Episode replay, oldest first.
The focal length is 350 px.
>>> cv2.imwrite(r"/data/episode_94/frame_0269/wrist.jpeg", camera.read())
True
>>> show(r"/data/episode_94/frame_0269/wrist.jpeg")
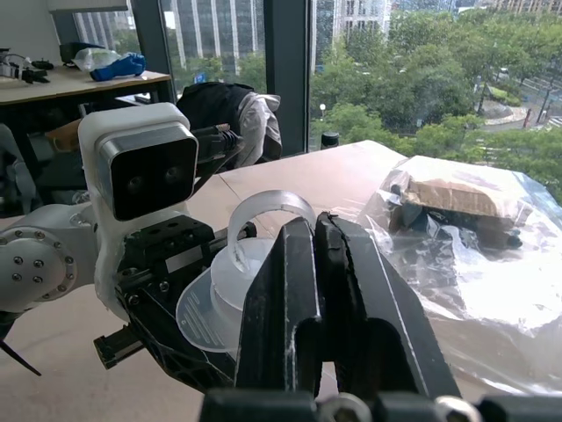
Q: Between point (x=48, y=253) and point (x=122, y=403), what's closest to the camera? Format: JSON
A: {"value": "point (x=48, y=253)"}
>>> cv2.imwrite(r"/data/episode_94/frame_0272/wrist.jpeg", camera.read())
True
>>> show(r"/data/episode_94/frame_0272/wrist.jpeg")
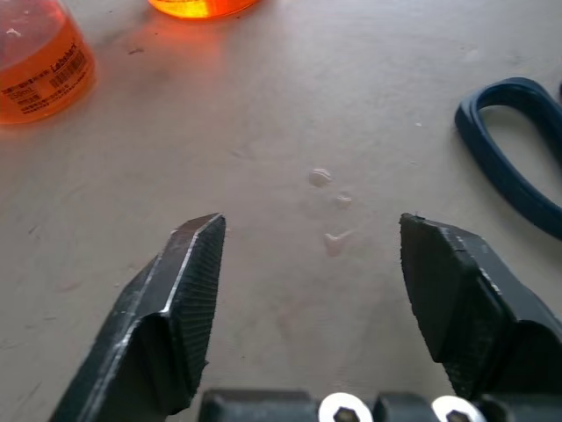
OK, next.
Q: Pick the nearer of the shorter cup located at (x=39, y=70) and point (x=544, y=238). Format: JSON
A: {"value": "point (x=544, y=238)"}
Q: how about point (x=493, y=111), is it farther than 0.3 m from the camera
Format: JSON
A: {"value": false}
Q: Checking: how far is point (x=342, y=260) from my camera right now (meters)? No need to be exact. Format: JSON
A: {"value_m": 0.12}
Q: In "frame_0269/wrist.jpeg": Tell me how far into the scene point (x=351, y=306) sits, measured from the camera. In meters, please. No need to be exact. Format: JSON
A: {"value_m": 0.06}
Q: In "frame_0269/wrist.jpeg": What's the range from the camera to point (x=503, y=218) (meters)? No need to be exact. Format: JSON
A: {"value_m": 0.37}
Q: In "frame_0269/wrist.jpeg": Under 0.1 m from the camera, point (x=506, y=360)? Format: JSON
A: {"value": false}
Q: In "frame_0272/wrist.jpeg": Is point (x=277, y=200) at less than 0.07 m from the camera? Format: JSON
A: {"value": false}
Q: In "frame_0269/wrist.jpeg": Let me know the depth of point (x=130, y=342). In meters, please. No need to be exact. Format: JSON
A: {"value_m": 0.15}
